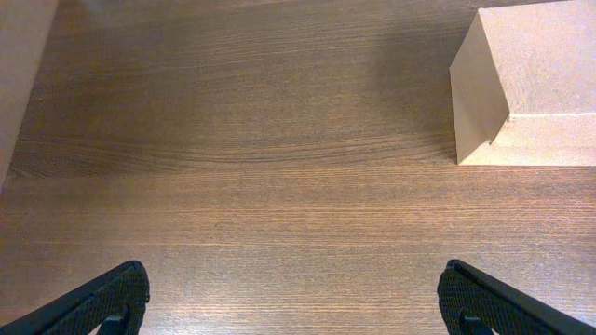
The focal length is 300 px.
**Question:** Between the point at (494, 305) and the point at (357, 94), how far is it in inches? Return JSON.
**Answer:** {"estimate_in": 14.3}

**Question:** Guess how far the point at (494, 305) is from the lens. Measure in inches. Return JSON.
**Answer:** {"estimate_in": 2.8}

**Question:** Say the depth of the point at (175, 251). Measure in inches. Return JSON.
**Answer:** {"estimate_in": 15.4}

